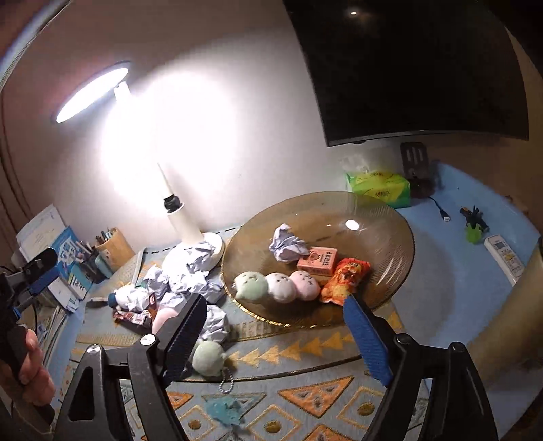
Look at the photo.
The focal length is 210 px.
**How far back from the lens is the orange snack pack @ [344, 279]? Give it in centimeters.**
The depth is 26.7 cm.

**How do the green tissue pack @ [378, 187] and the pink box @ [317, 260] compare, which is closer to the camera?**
Closer: the pink box

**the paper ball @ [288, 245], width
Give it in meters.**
Close to 0.056 m.

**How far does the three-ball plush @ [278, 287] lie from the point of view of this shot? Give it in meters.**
The camera is 0.259 m from the three-ball plush @ [278, 287].

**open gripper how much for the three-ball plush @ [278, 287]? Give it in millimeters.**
35 mm, roughly.

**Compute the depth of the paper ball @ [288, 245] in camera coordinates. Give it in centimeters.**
32.7 cm, roughly.

